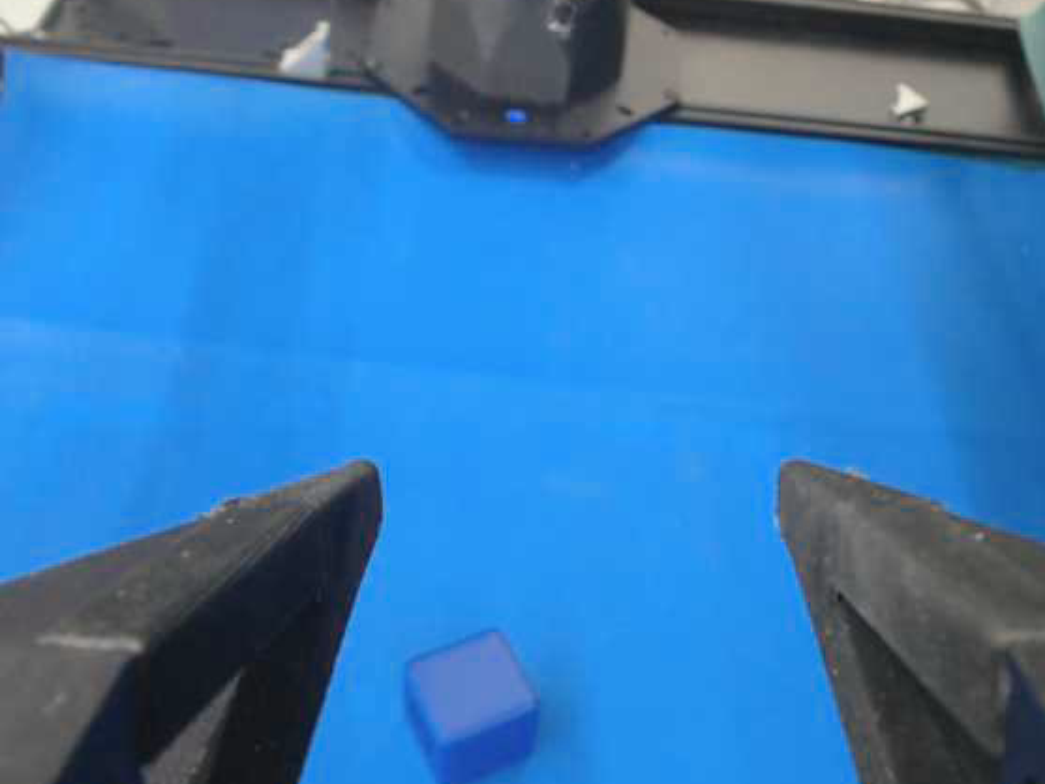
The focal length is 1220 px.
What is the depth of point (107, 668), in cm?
8.5
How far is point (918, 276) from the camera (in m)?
0.71
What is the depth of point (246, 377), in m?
0.60
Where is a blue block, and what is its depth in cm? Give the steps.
Pixel: (471, 706)
Edge pixels: (447, 647), (500, 769)
Span in the image = sqrt((500 - 447)^2 + (769 - 647)^2) = 133 px
Physical span ≈ 5.3 cm
Depth = focal length * physical span / span in the image = 1220 * 5.3 / 133 = 48.6 cm
